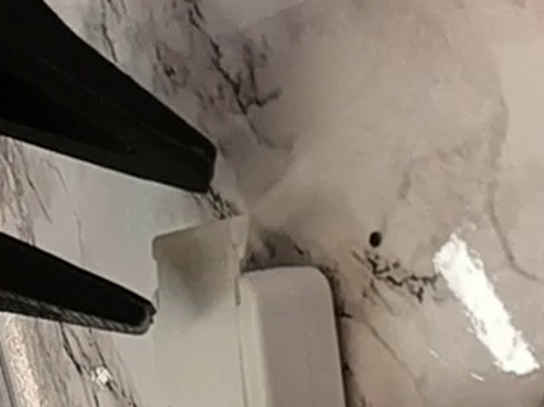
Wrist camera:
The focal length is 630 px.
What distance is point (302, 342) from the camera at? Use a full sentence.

The camera's distance to point (302, 342) comes out to 106 millimeters.

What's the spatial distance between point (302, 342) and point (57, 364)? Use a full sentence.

Between point (302, 342) and point (57, 364), the distance is 147 millimeters.

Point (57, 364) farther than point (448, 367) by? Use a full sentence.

Along the optical axis, point (57, 364) is offset behind point (448, 367) by 122 millimeters.

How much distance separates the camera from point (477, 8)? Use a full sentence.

In camera coordinates, point (477, 8) has a depth of 93 millimeters.

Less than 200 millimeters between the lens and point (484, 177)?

Yes

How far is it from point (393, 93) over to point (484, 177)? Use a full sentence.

Measured point to point, point (393, 93) and point (484, 177) are 23 millimeters apart.

